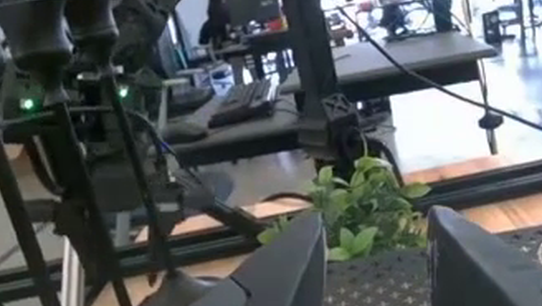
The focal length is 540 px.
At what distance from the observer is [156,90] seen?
0.563m

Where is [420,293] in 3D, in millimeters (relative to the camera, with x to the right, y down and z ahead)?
(91, 85, 318)

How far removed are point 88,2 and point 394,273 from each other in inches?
9.58

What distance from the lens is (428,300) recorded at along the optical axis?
308mm

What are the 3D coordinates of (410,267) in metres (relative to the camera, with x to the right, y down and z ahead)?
(0.093, 0.076, 0.350)

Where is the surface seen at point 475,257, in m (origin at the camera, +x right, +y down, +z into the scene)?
(0.031, 0.016, 0.079)

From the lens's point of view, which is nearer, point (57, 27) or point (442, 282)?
point (442, 282)

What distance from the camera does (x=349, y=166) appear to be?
0.689 meters

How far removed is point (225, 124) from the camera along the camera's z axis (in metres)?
1.345

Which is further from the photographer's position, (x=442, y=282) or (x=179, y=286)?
(x=179, y=286)

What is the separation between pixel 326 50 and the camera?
2.187 feet

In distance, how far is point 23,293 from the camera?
81.8 cm

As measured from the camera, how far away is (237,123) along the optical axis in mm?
1342

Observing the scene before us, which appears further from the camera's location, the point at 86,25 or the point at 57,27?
the point at 86,25

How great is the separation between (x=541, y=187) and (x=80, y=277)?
2.063 ft

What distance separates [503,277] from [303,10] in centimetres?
60.5

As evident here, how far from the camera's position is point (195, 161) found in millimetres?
1259

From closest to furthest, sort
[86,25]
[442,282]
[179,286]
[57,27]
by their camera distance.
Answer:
[442,282]
[57,27]
[86,25]
[179,286]

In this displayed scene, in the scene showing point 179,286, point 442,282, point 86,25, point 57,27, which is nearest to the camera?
point 442,282

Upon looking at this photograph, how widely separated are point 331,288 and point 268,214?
1.558 feet

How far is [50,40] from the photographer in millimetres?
245

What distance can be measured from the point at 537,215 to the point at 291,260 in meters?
0.655
